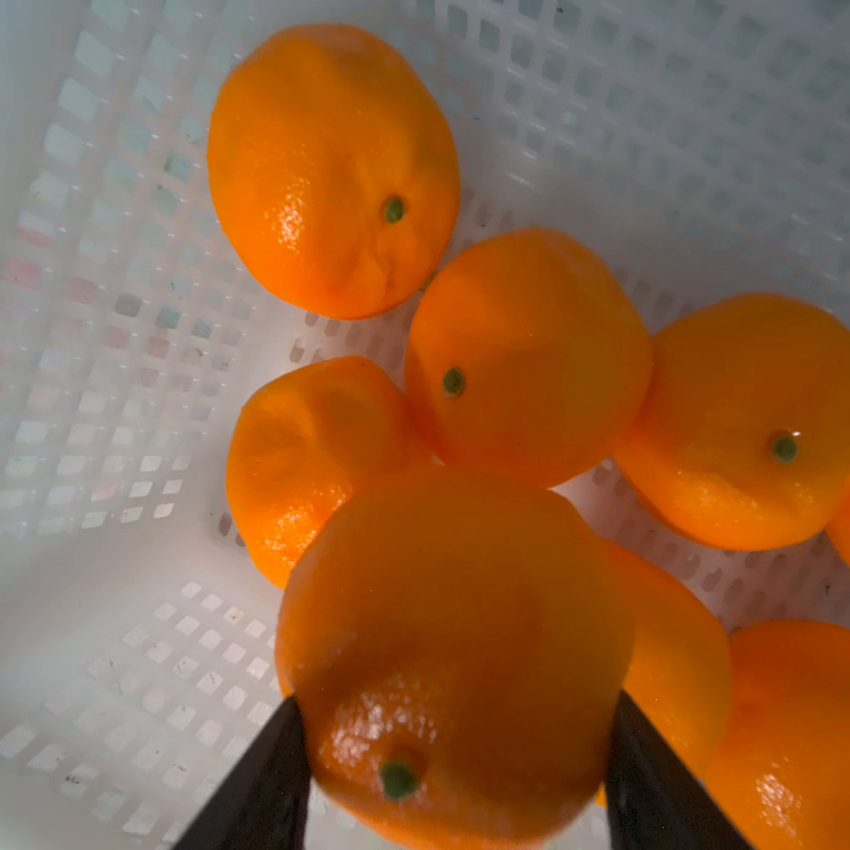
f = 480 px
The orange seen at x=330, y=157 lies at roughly 12.2 centimeters from the camera.
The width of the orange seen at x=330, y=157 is 6.9 centimeters.
